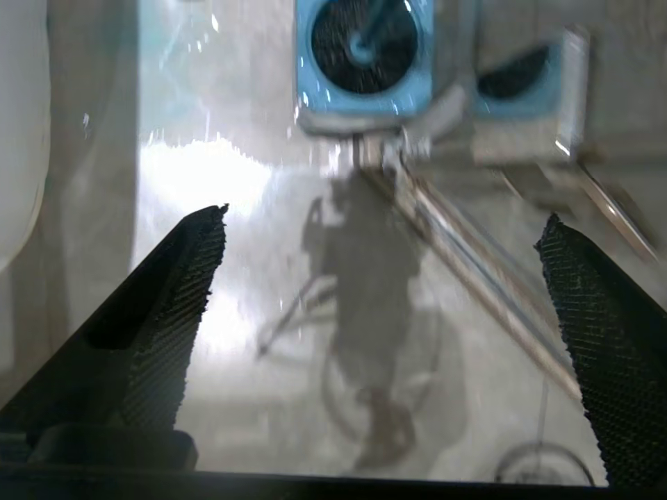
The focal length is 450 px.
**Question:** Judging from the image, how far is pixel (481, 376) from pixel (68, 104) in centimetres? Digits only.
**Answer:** 57.0

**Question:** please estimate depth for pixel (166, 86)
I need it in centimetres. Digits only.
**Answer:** 46.3

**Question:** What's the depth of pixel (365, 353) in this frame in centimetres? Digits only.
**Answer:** 54.9

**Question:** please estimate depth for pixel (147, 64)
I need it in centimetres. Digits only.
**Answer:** 45.8

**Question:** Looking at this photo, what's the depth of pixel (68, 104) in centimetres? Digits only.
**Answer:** 45.9

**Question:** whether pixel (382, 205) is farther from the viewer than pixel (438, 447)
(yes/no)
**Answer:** no

